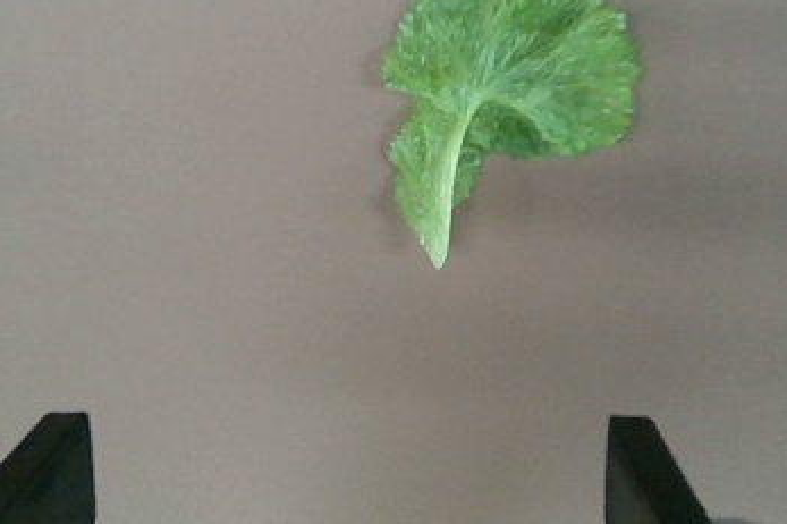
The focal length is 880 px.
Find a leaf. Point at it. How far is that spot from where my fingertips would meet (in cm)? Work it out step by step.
Where the fingertips would meet: pixel (348, 466), depth ≈ 16.4 cm
Leaf: pixel (504, 69), depth ≈ 45.5 cm
Forward = object depth - fingertip depth = 45.5 - 16.4 = 29.1 cm
Right of the fingertips ≈ 6.2 cm
Down from the fingertips ≈ -9.6 cm
Distance = sqrt(forward^2 + right^2 + down^2) = sqrt(29.1^2 + 6.2^2 + (-9.6)^2) = 31.3 cm
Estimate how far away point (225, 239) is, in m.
0.498
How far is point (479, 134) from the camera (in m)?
0.473
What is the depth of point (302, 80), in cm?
47.6
